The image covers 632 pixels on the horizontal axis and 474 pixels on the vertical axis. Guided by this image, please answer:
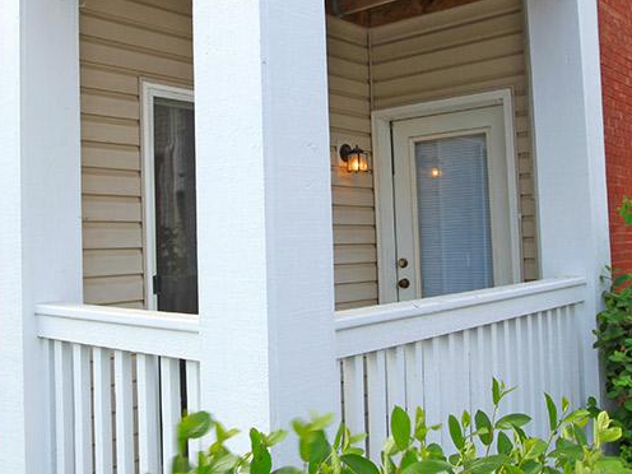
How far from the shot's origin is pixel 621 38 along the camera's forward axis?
5.62 m

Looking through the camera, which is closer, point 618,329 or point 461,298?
point 461,298

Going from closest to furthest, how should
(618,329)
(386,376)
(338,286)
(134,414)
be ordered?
1. (386,376)
2. (134,414)
3. (618,329)
4. (338,286)

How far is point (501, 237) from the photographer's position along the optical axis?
5.55 m

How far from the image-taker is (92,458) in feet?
10.4

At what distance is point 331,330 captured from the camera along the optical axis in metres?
2.49

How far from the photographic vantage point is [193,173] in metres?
4.54

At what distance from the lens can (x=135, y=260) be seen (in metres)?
4.11

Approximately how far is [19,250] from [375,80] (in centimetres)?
364

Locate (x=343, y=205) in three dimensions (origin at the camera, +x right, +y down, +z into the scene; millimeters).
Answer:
(192, -239, 5723)

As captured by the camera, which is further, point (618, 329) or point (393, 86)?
point (393, 86)

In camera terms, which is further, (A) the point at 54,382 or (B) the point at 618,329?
(B) the point at 618,329

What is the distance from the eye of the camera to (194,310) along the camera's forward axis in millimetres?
4508

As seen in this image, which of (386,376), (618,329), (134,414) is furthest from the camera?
(618,329)

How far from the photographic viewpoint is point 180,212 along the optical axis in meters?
4.44

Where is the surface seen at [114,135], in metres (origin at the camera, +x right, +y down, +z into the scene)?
(-1.11, -0.55, 4.04)

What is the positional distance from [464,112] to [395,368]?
3270mm

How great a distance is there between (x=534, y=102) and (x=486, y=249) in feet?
4.23

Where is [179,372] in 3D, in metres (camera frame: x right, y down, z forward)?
(-0.50, 0.49, 2.72)

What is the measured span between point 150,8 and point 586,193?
109 inches

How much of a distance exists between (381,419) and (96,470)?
115cm

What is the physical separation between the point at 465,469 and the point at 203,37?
5.06ft

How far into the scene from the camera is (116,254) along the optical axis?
13.1 ft
